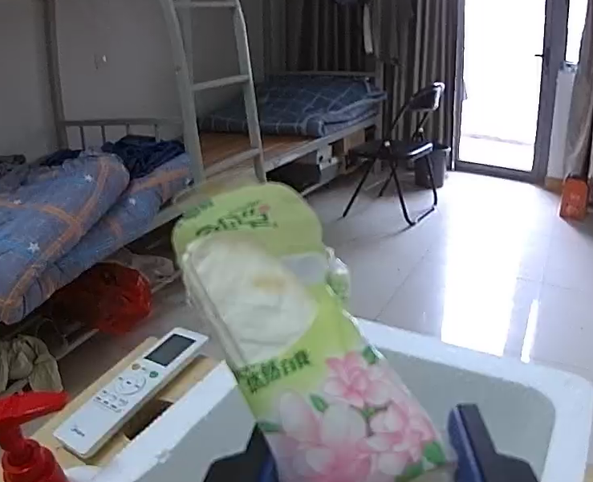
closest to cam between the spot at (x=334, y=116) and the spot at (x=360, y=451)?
the spot at (x=360, y=451)

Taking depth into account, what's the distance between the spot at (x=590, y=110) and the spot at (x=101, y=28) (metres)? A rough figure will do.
3.0 metres

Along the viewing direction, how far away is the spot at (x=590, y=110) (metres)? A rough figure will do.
2.7 metres

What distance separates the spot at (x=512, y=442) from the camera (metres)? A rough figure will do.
0.2 metres

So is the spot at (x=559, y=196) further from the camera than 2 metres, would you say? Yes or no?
yes

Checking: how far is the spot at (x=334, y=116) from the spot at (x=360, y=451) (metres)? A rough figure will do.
3.0 metres

